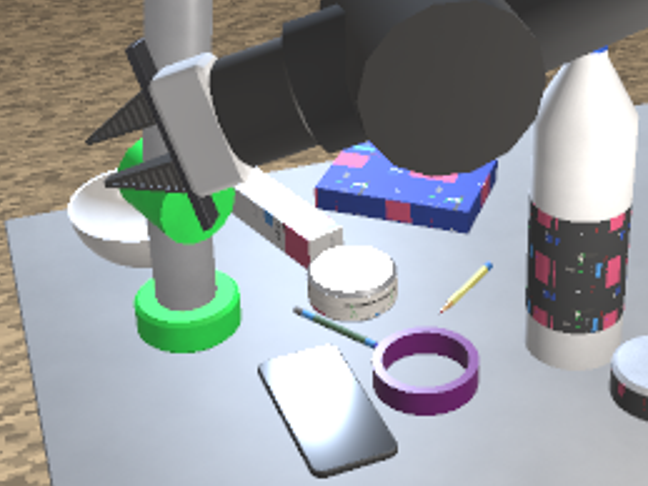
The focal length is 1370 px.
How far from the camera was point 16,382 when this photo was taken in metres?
2.703

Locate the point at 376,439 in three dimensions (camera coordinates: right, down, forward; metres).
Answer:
(0.044, 0.160, 1.135)

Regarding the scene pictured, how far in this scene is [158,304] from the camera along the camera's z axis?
49.69 inches

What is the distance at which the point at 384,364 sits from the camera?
121.2cm

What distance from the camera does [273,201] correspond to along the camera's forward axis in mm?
1399

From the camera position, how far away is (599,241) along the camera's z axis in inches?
44.65

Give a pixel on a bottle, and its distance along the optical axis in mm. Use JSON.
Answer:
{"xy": [579, 216], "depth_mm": 1121}

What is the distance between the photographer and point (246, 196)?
1410 mm

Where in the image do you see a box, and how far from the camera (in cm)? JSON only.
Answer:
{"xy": [404, 191], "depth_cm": 142.4}

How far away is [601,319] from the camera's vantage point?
1.181 metres

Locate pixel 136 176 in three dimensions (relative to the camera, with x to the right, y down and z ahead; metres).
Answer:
(-0.106, -0.038, 0.786)

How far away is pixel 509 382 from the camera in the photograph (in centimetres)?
120.0
